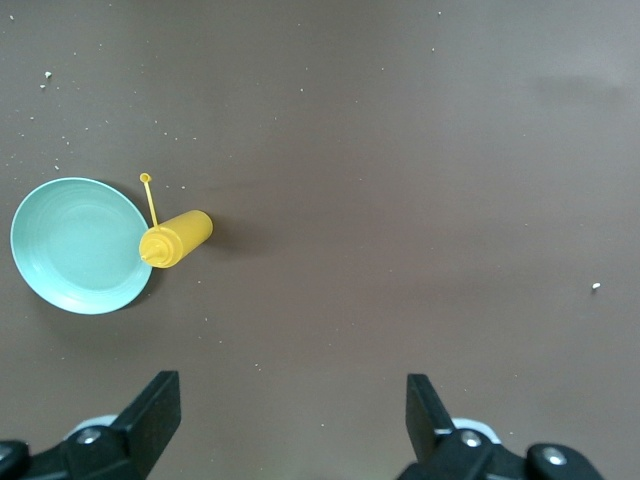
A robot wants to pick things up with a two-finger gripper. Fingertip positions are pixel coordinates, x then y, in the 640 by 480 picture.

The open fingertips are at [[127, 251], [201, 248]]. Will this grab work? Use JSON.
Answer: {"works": true}

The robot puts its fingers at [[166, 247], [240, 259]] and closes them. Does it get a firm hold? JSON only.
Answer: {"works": false, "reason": "finger_hits_object"}

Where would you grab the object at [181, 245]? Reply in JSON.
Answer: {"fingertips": [[126, 238], [202, 249]]}

